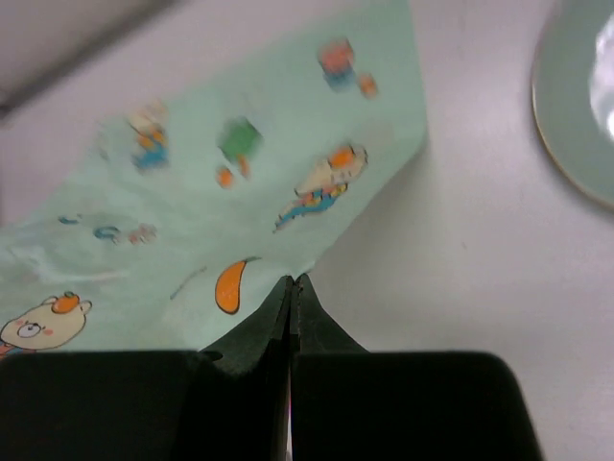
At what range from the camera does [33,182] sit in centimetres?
72.9

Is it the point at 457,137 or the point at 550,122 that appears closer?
the point at 550,122

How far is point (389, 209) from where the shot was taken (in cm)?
35.7

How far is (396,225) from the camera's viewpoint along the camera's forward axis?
0.354m

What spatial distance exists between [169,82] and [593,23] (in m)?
0.474

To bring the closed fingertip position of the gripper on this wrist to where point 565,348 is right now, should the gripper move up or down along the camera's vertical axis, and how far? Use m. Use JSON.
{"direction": "down", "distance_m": 0.068}

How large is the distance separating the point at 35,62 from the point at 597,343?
0.809m

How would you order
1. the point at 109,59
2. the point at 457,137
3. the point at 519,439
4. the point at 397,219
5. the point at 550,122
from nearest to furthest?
the point at 519,439, the point at 550,122, the point at 457,137, the point at 397,219, the point at 109,59

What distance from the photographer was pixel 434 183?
33.6 cm

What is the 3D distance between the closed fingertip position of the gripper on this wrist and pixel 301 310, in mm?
46

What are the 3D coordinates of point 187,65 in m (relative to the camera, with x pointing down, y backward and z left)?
(-0.223, -0.501, 0.161)

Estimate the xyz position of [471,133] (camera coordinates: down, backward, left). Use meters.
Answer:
(-0.084, -0.320, -0.138)

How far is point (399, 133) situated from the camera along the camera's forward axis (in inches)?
13.77

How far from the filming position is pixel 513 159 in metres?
0.304

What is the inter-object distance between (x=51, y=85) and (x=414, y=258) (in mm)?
704

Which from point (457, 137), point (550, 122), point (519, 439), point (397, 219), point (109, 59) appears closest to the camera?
point (519, 439)

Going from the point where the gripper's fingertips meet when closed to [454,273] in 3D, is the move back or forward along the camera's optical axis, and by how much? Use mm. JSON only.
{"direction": "forward", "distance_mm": 179}

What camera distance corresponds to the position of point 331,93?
372 mm

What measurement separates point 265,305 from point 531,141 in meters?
0.282

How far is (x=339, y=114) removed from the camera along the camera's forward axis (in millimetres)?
370

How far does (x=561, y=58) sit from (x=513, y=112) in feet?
0.161

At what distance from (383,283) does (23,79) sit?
27.68 inches

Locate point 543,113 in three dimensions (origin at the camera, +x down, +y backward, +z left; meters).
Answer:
(-0.093, -0.292, -0.183)

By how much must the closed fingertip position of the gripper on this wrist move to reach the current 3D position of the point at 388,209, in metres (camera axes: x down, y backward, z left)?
(-0.041, -0.209, -0.080)

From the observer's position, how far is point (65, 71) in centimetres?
63.3

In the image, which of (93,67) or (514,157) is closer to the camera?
(514,157)
